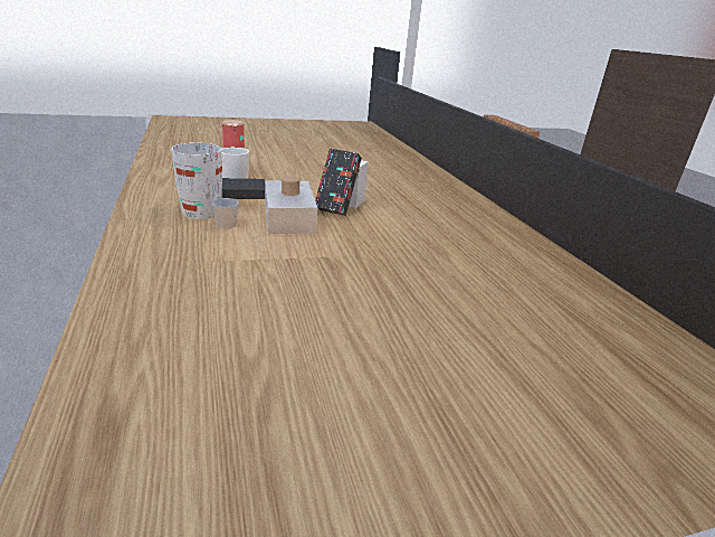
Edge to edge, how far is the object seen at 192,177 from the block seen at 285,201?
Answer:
88 mm
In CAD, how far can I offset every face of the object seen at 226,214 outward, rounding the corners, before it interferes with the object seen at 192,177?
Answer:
17 mm
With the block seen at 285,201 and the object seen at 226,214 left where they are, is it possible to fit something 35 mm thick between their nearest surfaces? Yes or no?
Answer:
Yes
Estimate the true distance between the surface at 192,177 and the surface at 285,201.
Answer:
181 mm
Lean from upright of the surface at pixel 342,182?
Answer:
32°
